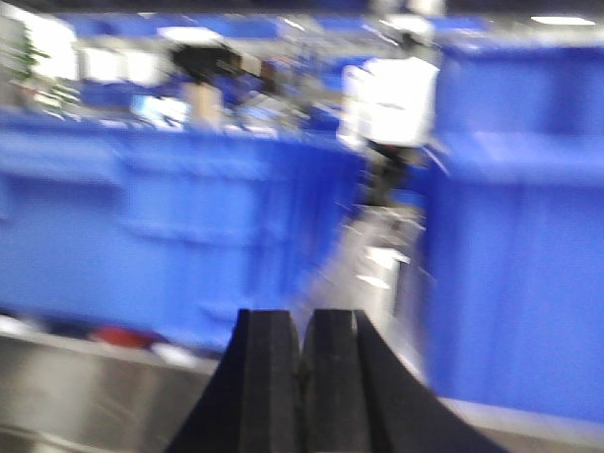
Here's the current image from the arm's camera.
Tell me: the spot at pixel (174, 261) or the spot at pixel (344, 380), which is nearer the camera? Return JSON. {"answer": "spot at pixel (344, 380)"}
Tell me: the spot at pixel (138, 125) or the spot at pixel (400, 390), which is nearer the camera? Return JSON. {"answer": "spot at pixel (400, 390)"}
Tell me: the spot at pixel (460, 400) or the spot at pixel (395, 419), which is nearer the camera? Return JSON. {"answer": "spot at pixel (395, 419)"}
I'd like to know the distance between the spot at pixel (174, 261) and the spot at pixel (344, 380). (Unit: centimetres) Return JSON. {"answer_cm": 27.2}
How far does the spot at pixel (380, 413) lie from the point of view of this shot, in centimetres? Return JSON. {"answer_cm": 7.9}
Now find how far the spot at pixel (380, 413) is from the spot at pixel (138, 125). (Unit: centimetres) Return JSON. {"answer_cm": 29.7}
